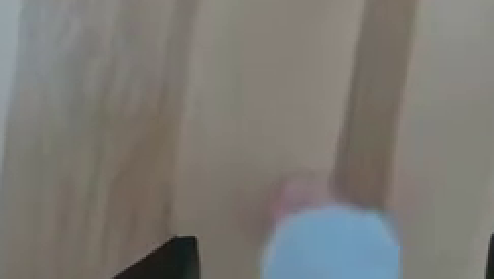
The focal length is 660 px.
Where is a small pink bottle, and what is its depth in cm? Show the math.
Location: (332, 267)
Opposite edges: (264, 255), (400, 265)
Size in the image = sqrt((400 - 264)^2 + (265 - 255)^2) = 136 px
Physical size ≈ 2.6 cm
Depth = focal length * physical size / size in the image = 660 * 2.6 / 136 = 12.6 cm
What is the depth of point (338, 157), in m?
0.19
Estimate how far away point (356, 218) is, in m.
0.13
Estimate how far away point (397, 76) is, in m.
0.19
